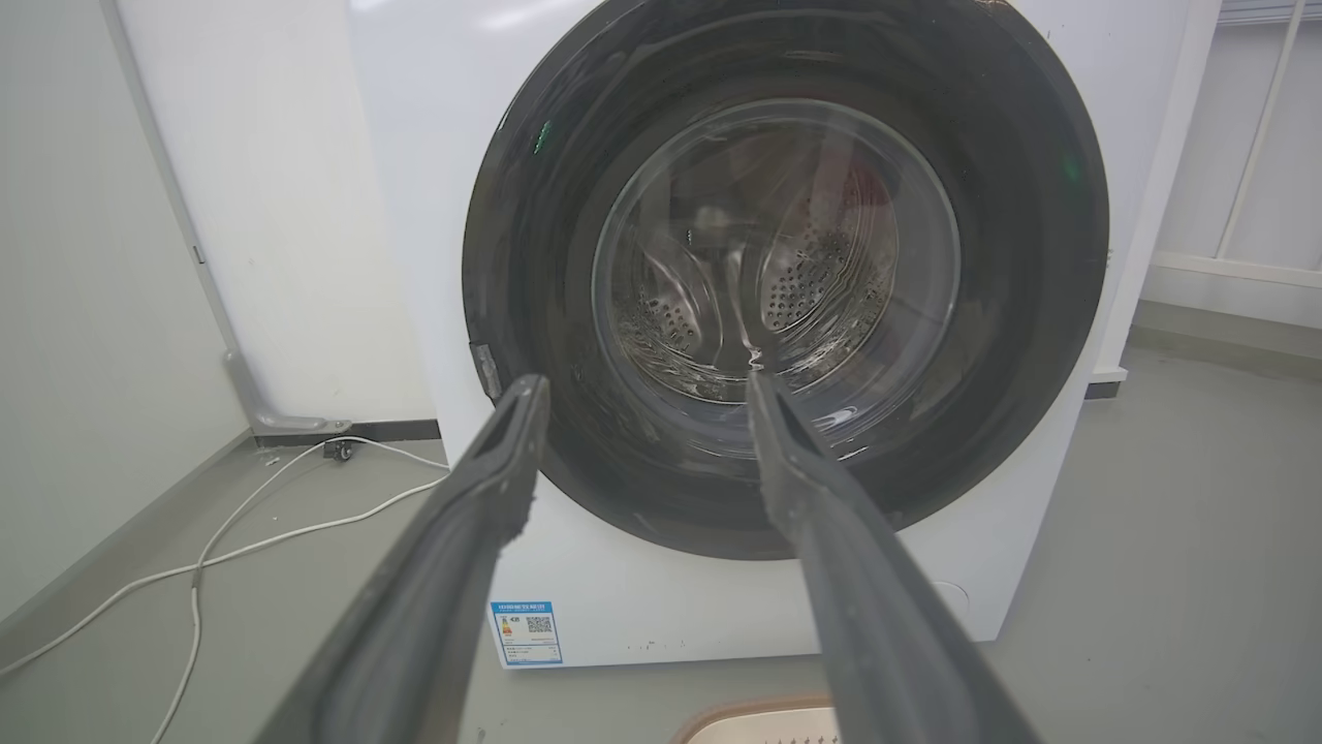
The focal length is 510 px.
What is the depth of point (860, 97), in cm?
35.4
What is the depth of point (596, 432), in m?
0.45
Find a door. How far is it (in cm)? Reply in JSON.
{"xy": [647, 382], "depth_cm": 49.7}
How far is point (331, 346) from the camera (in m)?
1.07
